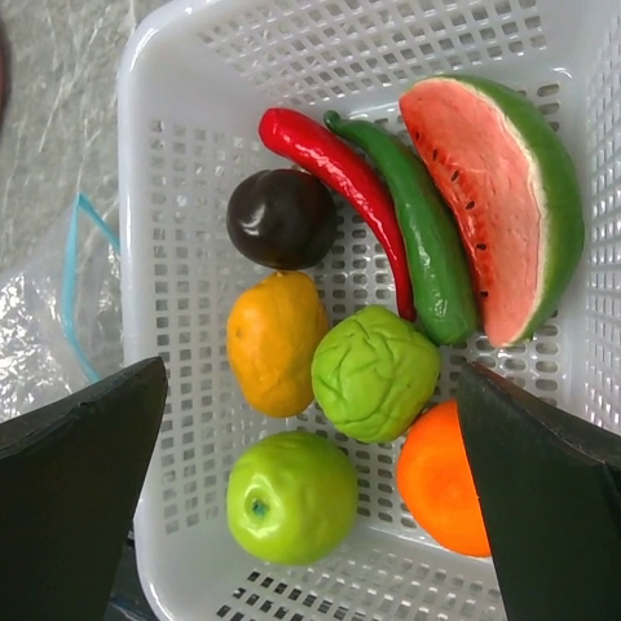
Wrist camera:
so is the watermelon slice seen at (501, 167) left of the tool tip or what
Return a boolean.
false
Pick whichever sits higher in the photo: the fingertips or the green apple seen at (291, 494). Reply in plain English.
The fingertips are higher in the photo.
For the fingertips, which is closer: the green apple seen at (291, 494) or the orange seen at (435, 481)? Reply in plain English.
Of the green apple seen at (291, 494) and the orange seen at (435, 481), the fingers are closer to the orange.
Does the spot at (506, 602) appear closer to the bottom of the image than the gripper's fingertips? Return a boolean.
True.
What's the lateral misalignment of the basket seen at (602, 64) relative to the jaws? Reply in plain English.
In the left-right direction, the basket seen at (602, 64) is displaced from the claw by 11.8 centimetres to the right.
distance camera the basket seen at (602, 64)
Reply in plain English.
The basket seen at (602, 64) is at a depth of 20.6 centimetres.
